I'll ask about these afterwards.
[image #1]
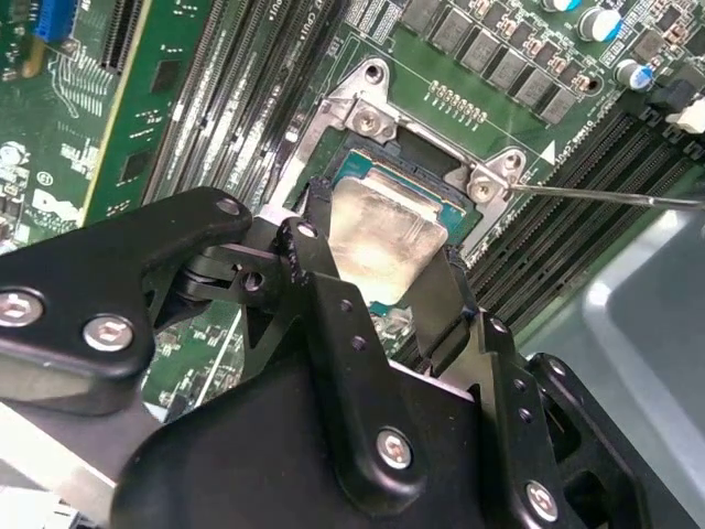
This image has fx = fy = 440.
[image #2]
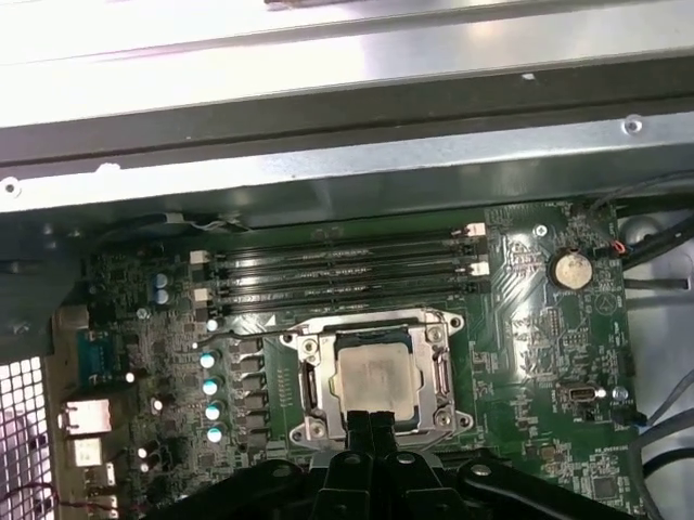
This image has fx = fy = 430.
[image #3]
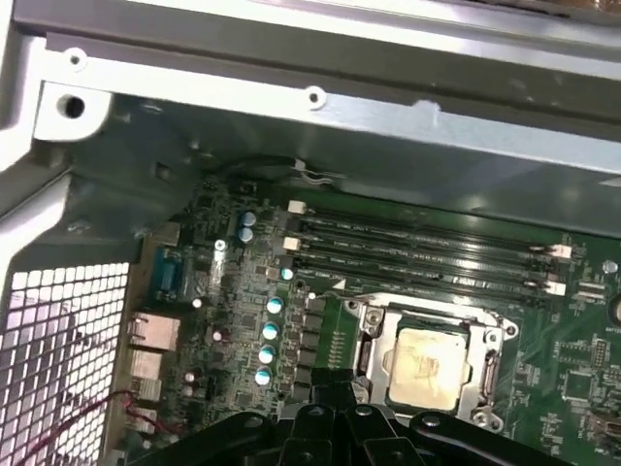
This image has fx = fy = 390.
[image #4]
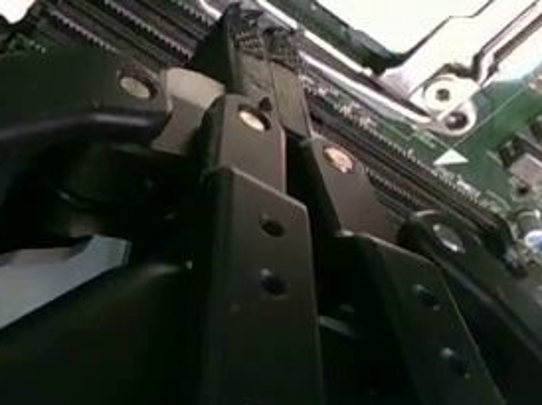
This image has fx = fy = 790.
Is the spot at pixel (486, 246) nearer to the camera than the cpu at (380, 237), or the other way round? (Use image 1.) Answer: The cpu at (380, 237) is closest.
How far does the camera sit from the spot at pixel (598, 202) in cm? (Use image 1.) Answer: Looks like 15.7 centimetres.
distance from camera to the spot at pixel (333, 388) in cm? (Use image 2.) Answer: It's roughly 23.5 centimetres from the lens.
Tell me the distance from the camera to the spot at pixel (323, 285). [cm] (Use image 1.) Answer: The depth is 8.9 centimetres.
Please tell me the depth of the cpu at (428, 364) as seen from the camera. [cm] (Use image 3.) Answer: 21.6 centimetres from the camera.
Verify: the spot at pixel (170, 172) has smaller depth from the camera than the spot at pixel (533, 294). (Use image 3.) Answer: Yes
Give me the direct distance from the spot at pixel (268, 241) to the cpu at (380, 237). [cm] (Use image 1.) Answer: My estimate is 4.6 centimetres.
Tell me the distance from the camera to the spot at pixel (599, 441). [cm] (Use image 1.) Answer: The spot at pixel (599, 441) sits about 9.4 centimetres away.
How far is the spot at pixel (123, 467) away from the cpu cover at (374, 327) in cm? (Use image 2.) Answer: Just about 16.0 centimetres.
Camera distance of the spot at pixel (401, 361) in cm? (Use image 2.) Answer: Somewhere near 23.2 centimetres.
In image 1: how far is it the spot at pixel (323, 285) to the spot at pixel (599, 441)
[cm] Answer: ~6.9 centimetres
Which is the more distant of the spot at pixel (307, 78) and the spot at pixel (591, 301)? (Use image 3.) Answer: Probably the spot at pixel (591, 301).
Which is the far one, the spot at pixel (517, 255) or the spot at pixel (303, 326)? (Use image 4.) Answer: The more distant is the spot at pixel (517, 255).
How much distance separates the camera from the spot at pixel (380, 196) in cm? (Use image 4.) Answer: That's 21.4 centimetres.
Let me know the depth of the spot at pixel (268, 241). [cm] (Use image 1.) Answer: I'd say 11.3 centimetres.
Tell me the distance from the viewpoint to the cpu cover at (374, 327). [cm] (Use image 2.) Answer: About 23.9 centimetres from the camera.
